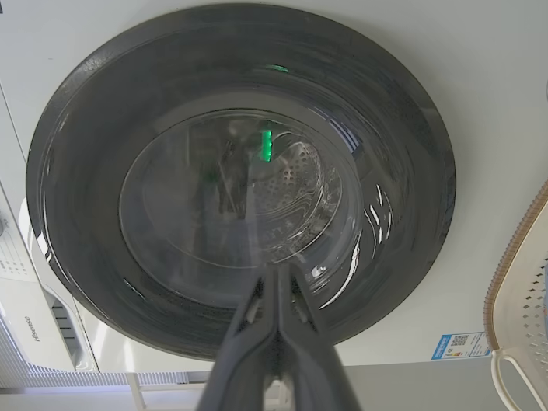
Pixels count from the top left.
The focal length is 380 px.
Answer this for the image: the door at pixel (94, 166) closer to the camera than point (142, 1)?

Nope

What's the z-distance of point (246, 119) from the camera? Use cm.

The distance between the lens and point (246, 119) is 39.9 cm.

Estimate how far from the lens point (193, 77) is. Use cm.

The z-distance from the camera to point (193, 77) is 31.9 cm.

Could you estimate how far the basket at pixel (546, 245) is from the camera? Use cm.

The camera is separated from the basket at pixel (546, 245) by 41.3 cm.

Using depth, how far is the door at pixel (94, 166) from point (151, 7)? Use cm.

As the crow flies, the door at pixel (94, 166) to point (151, 7) is 15.6 cm.

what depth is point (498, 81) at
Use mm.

Point (498, 81) appears at a camera distance of 369 mm.

